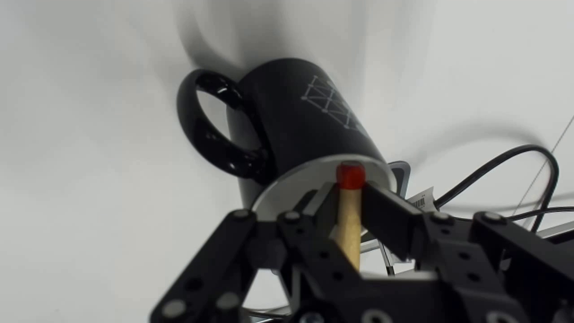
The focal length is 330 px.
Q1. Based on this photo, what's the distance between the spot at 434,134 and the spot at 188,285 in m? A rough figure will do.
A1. 0.28 meters or so.

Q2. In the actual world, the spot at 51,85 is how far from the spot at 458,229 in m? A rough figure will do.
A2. Straight line: 0.23 meters.

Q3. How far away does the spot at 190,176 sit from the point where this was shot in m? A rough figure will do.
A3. It's about 0.27 meters away.

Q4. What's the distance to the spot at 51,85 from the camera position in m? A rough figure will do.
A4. The spot at 51,85 sits about 0.20 meters away.

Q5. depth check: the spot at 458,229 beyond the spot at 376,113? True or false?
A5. False.

